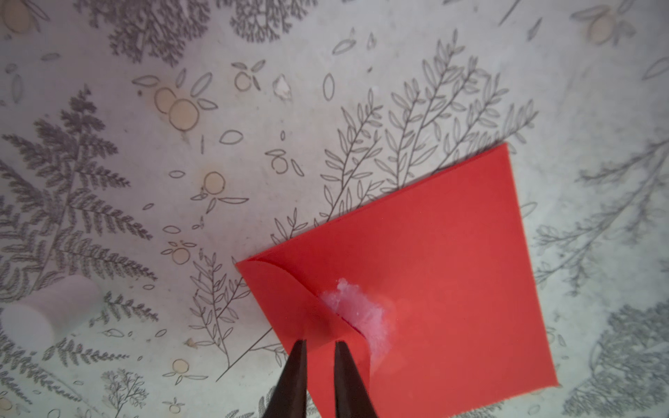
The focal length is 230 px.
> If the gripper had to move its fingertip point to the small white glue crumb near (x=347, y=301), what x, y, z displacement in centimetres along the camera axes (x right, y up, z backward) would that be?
(0.8, 1.9, 0.1)
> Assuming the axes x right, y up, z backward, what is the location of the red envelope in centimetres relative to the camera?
(3.9, -1.3, -8.8)
